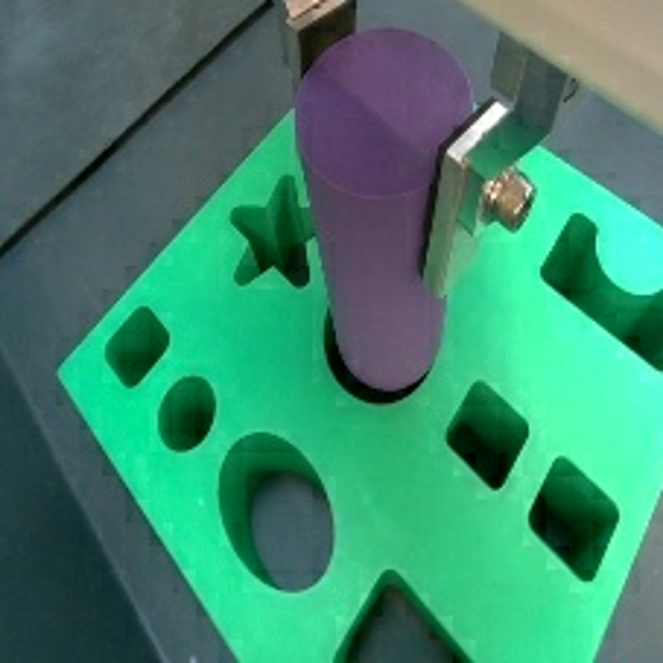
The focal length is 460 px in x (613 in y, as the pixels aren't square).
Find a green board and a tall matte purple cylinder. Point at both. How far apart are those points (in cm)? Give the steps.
Green board: pixel (512, 497), depth ~ 17.8 cm
Tall matte purple cylinder: pixel (375, 112), depth ~ 12.3 cm
Offset across the image ~ 11.2 cm
Depth offset = 17.8 - 12.3 = 5.5 cm
Straight-line distance = sqrt(offset across the image**2 + depth offset**2) = sqrt(11.2**2 + 5.5**2) = 12.5 cm
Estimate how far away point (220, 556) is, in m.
0.179
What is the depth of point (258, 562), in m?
0.213
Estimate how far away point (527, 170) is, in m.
0.240
